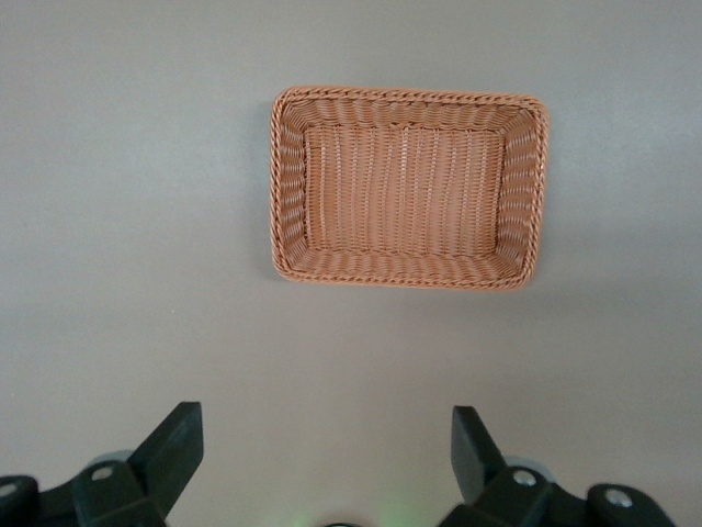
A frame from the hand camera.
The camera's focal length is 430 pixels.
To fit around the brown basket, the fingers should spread 24.5 cm.
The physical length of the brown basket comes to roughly 34.6 cm.
